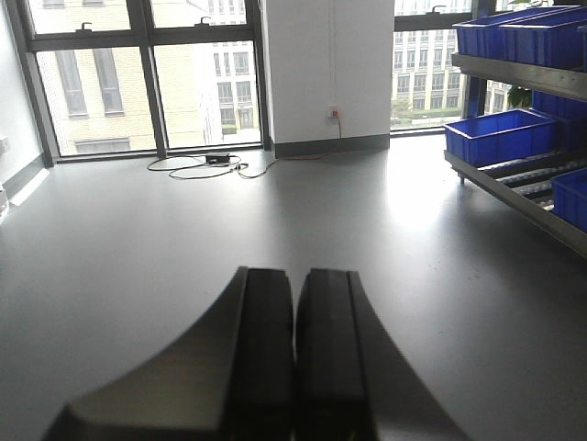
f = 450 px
point [73, 385] vs point [118, 173], which is further away
Answer: Farther: point [118, 173]
From the camera's point of view, is point [448, 16] or point [413, 187] farther away?
Answer: Point [448, 16] is further away.
Tell which is farther away: point [526, 331] or point [49, 101].
Answer: Probably point [49, 101].
How far from the camera would you say point [462, 163] is?
Answer: It's roughly 2.39m from the lens.
Roughly how far is point [526, 331] from point [462, 163] in the actual scene?
Answer: Somewhere around 1.13m.
Find the distance between point [49, 101] and point [413, 187].
Answer: Straight line: 2.64m.
How far from point [448, 16] is point [118, 173]?
Answer: Best guess: 2.65m.
